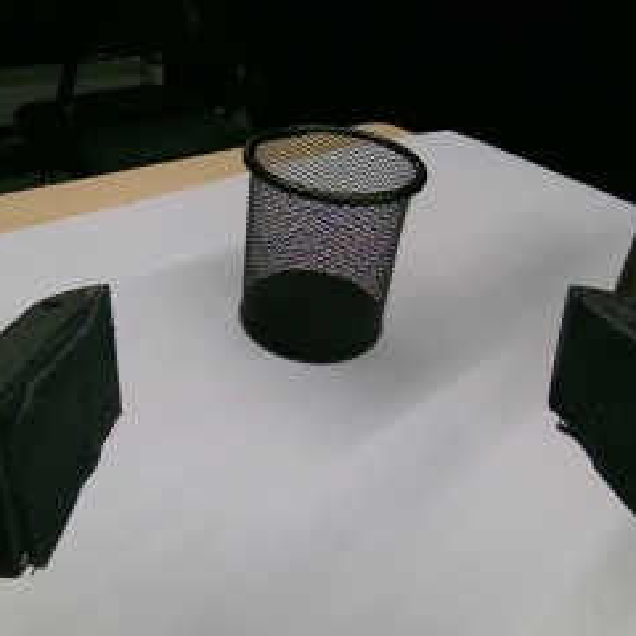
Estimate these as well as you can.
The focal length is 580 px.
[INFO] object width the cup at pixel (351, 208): 7 centimeters
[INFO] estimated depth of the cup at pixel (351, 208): 25 centimeters
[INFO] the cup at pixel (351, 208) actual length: 12 centimeters
